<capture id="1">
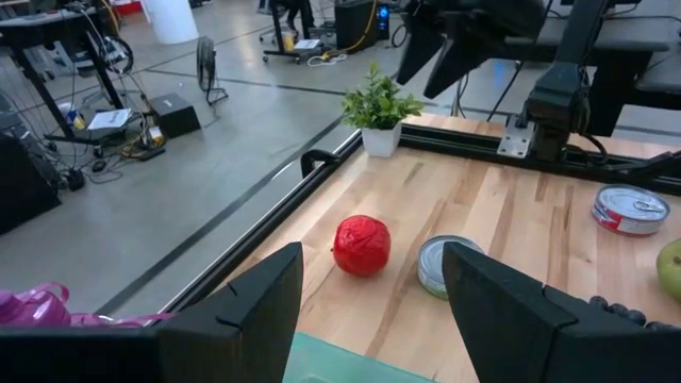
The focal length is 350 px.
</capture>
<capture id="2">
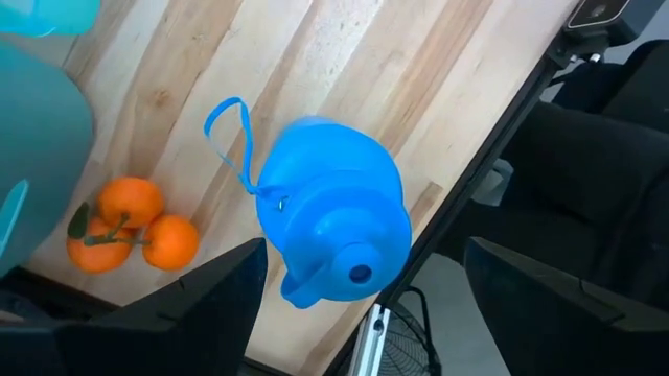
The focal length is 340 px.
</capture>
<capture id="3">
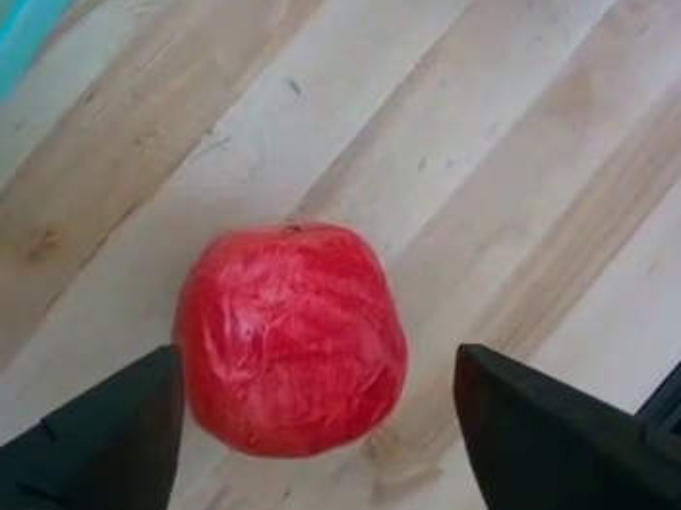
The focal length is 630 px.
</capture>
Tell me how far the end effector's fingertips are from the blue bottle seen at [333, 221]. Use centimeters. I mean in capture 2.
1.4 centimetres
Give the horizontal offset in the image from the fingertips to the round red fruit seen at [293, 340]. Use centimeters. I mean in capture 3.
Left: 0.3 centimetres
